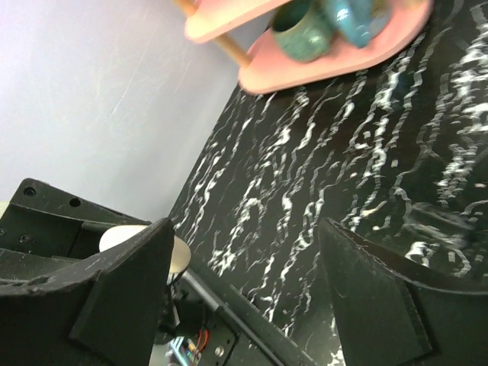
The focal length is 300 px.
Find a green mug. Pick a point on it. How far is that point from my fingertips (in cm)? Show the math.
Where the fingertips would meet: at (243, 225), depth ≈ 14.9 cm
Green mug: at (302, 32), depth ≈ 49.1 cm
Forward = object depth - fingertip depth = 49.1 - 14.9 = 34.2 cm
Right of the fingertips ≈ 9.3 cm
Down from the fingertips ≈ -27.4 cm
Straight-line distance = √(forward² + right² + down²) = √(34.2² + 9.3² + (-27.4)²) = 44.8 cm
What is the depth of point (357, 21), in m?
0.42
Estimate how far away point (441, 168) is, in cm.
37.4
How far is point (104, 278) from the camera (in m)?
0.08
